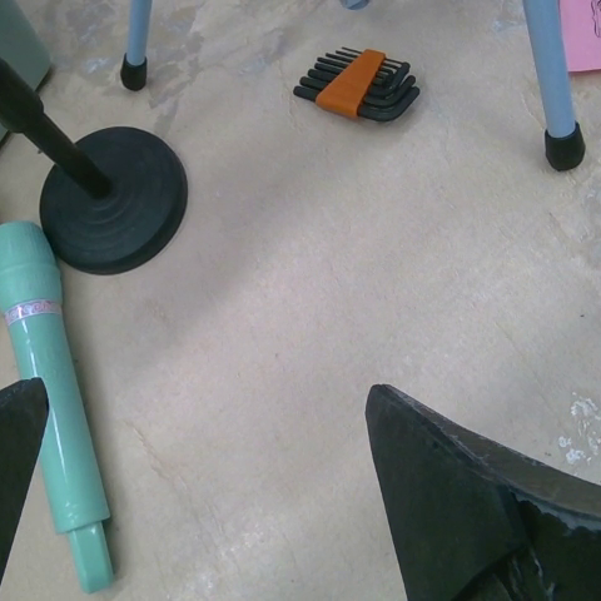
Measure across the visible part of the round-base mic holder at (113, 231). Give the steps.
Actual size ≈ 10.7 cm
Edges: (62, 259), (165, 145)
Size in pixels = sqrt((165 - 62)^2 + (259 - 145)^2) = 154 px
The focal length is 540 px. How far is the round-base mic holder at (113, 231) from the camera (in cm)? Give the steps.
Depth = focal length * actual size / size in pixels = 540 * 10.7 / 154 = 37.5 cm
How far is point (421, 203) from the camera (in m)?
0.334
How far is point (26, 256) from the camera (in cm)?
35.3
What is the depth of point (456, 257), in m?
0.320
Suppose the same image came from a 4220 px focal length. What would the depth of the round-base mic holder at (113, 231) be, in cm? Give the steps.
Depth = focal length * actual size / size in pixels = 4220 * 10.7 / 154 = 293.2 cm
